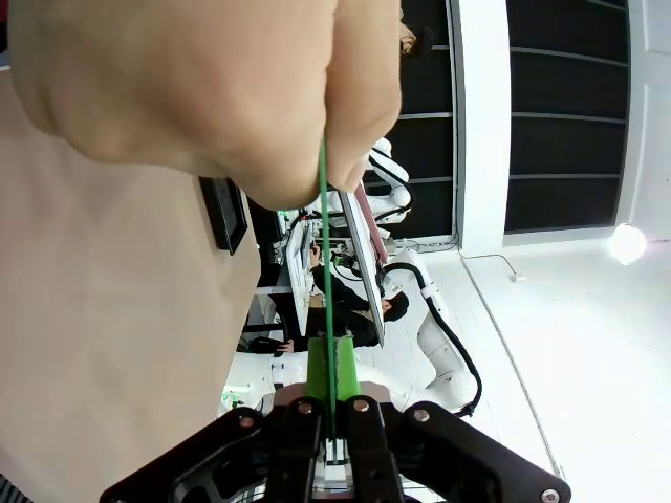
In terms of distance to the camera, between point (448, 200) and point (200, 373) the larger belongs to point (448, 200).
Between point (503, 303) and point (531, 321), the distance is 1.4 feet.
From where the picture was taken, point (642, 327) is about 10.8 feet away.
Point (581, 84) sits 13.2 feet from the camera.
By my estimate, point (503, 303) is 13.8 feet from the camera.
From point (642, 327) to point (590, 242) it is 6.6 feet.
